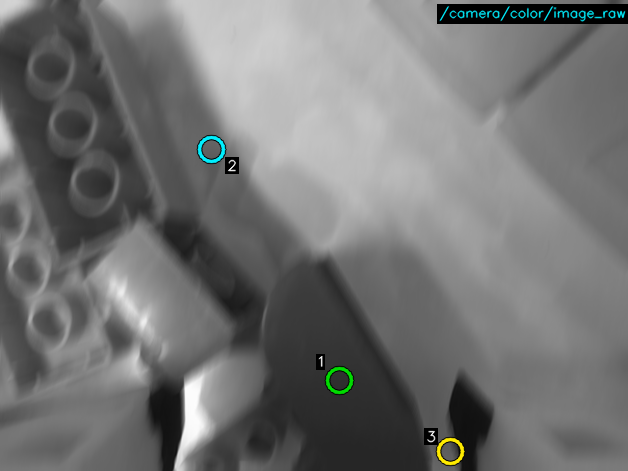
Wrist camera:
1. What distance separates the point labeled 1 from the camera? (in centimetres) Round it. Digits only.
8
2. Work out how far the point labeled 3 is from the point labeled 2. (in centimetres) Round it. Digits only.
11
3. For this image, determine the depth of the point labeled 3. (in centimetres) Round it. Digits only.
11
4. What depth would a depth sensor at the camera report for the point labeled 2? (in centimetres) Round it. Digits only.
12
